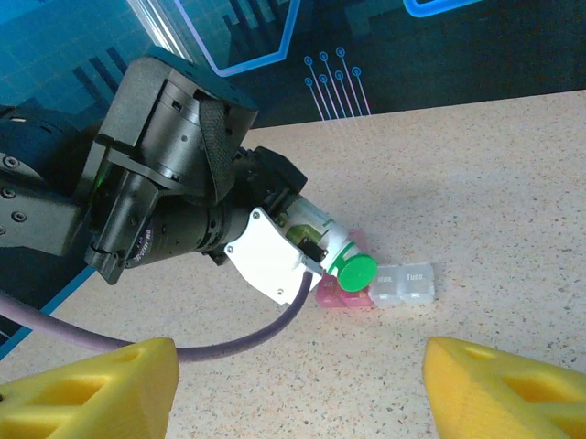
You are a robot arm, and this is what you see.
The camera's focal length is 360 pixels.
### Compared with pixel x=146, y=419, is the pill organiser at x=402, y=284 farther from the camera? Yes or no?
Yes

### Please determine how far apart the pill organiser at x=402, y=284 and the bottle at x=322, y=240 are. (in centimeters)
9.1 cm

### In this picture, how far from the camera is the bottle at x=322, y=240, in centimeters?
31.0 cm

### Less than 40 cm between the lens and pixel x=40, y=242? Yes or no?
Yes

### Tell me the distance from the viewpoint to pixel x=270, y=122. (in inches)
33.3 in

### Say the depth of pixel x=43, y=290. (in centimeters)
69.3 cm

